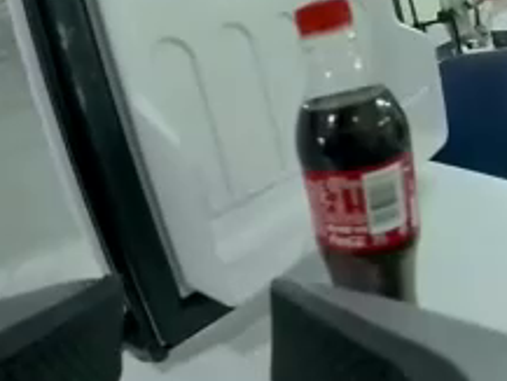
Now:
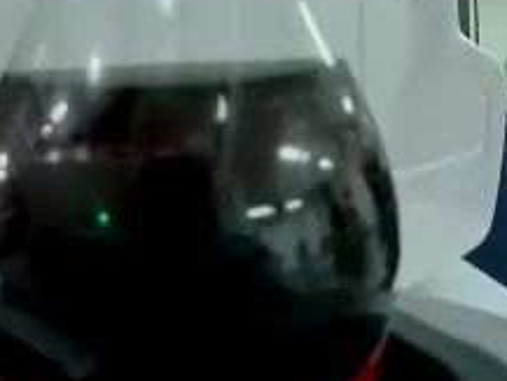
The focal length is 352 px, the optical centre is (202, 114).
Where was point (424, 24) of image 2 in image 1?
[374, 22]
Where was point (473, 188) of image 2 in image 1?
[428, 115]
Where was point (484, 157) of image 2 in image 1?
[431, 92]
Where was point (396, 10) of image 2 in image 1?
[356, 18]
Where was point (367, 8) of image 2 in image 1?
hidden
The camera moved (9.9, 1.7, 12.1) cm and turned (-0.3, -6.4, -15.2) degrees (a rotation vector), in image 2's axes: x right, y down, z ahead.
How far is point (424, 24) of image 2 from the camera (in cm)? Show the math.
Same point in image 1: (374, 22)
Lens distortion: too large to triangulate
Depth ~ 23.0 cm
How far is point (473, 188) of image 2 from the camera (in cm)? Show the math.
Same point in image 1: (428, 115)
Lens distortion: too large to triangulate
Depth ~ 20.1 cm
